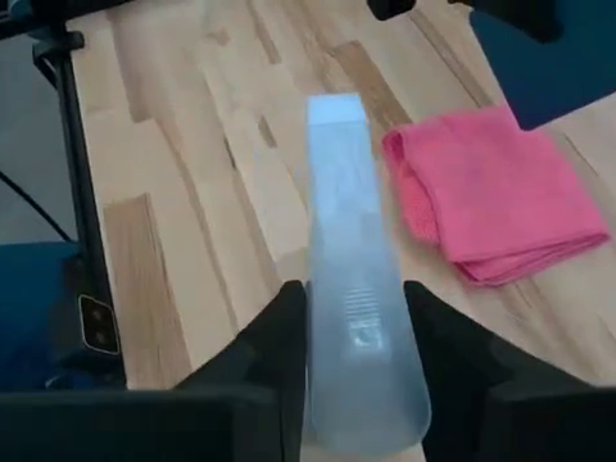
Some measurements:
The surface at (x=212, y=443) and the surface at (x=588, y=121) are 47.7cm apart.
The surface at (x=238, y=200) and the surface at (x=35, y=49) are 34.4cm apart.
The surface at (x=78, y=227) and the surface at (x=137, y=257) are 7.1cm apart.
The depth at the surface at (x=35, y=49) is 50.4cm.
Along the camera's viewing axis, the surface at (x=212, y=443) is 3.6cm out.
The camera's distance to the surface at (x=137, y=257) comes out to 37.2cm.
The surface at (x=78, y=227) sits 39.2cm from the camera.
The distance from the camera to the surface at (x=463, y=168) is 35.6cm.
